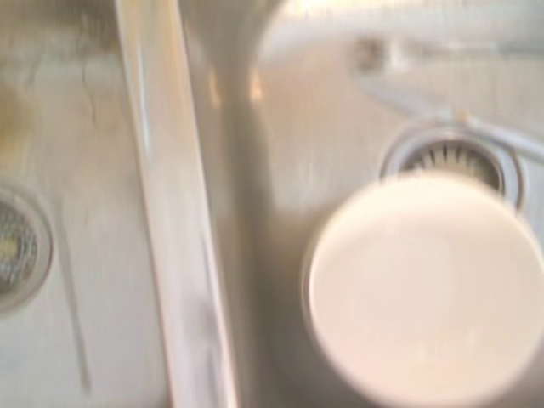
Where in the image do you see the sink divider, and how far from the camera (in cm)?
(x=178, y=212), 22.3 cm
